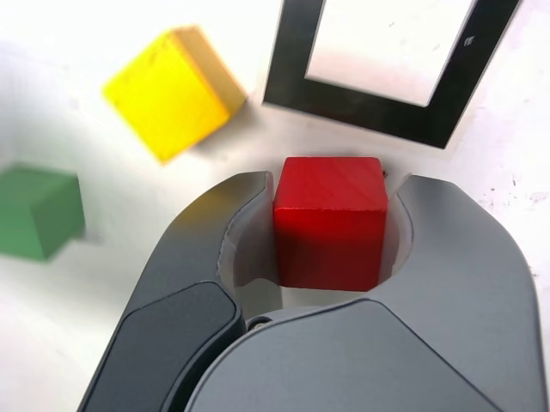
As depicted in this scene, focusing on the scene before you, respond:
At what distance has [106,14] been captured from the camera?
0.158 m

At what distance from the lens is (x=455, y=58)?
152 mm

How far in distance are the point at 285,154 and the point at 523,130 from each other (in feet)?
0.392

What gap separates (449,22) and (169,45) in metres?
0.120

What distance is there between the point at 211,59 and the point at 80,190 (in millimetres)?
124

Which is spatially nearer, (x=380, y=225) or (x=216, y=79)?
(x=380, y=225)

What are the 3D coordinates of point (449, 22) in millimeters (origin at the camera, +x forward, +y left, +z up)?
(146, -78, 81)

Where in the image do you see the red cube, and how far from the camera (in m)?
(330, 220), 0.115 m

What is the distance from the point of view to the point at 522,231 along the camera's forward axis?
7.58 inches

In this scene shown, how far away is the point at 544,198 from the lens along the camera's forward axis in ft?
0.595

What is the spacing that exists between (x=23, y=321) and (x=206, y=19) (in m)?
0.291

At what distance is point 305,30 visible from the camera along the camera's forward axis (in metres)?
0.153

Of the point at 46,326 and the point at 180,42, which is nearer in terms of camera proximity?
the point at 180,42

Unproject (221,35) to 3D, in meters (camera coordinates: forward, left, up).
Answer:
(0.158, 0.024, 0.081)

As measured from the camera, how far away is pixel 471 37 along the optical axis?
0.147 m

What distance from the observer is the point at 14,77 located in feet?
0.585

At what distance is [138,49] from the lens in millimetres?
165

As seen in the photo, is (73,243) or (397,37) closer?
(397,37)
